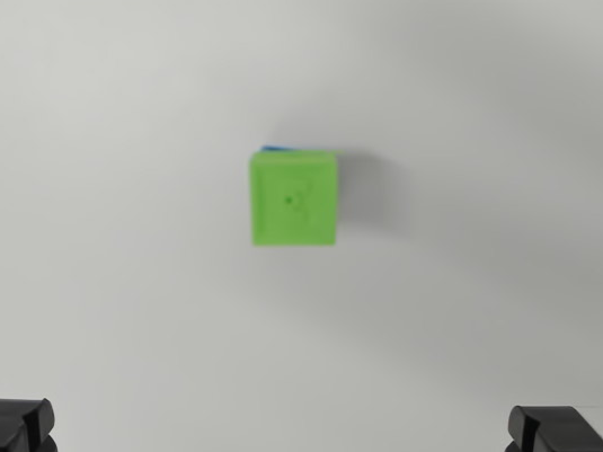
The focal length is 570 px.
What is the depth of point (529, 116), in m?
0.45
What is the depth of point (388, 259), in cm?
47.9
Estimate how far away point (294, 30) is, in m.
0.43
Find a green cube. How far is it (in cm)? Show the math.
Pixel: (292, 182)
Edges: (251, 197), (336, 197)
Span in pixels = 336 - 251 = 85 px
True span ≈ 5.3 cm
Distance = focal length · true span / span in pixels = 570 · 5.3 / 85 = 35.5 cm
